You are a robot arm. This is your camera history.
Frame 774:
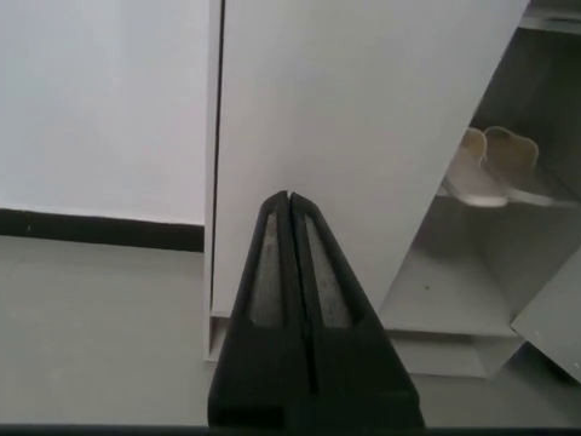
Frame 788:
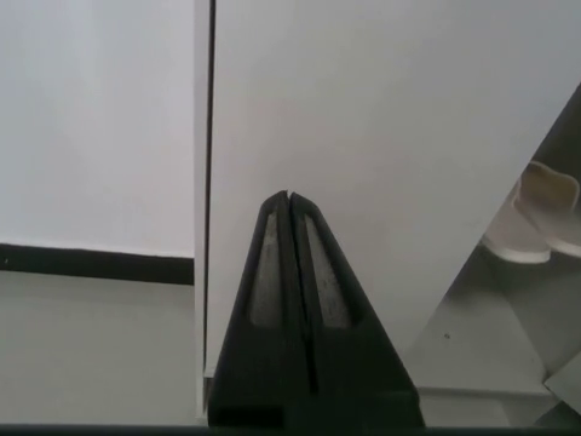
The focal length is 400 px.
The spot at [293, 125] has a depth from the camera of 25 centimetres.
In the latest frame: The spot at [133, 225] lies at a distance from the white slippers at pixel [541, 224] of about 56 centimetres.
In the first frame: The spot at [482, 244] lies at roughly 74 centimetres from the camera.
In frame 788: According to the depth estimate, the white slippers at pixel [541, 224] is 45 centimetres from the camera.
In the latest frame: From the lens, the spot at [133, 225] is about 64 centimetres away.
